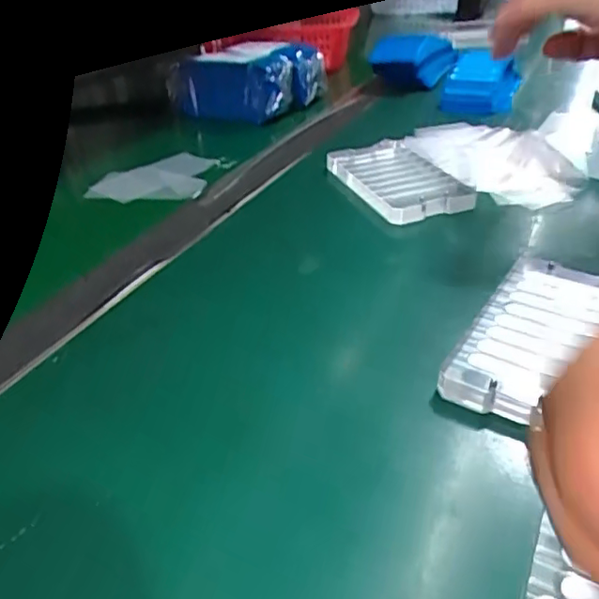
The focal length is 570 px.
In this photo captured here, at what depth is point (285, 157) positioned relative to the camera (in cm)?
51.3

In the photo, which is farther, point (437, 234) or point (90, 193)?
point (90, 193)

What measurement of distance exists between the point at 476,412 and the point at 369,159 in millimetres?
273

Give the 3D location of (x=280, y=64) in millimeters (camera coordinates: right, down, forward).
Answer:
(-20, -249, 604)

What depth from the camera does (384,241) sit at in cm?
39.0

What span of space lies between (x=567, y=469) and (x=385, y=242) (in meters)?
0.275

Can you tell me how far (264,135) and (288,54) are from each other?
0.092 m

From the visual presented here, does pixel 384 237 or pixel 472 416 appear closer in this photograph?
pixel 472 416

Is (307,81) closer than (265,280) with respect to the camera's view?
No

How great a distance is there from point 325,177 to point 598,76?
362 mm

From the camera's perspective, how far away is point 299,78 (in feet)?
2.038

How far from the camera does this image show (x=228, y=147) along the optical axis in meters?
0.644

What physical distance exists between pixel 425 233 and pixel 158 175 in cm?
23.3

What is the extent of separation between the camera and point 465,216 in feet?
1.325

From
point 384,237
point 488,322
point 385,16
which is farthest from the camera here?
point 385,16

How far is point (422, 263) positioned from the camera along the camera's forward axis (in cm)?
35.9

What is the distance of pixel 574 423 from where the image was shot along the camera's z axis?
125mm

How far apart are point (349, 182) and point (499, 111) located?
248mm

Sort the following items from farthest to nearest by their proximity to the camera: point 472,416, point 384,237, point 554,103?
point 554,103 → point 384,237 → point 472,416

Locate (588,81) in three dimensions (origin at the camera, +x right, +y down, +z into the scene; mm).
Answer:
(311, -235, 615)

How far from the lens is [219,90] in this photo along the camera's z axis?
24.56 inches

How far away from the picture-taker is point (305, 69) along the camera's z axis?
0.623 meters

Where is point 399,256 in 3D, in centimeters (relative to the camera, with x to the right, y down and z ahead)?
(6.3, -2.7, 36.1)
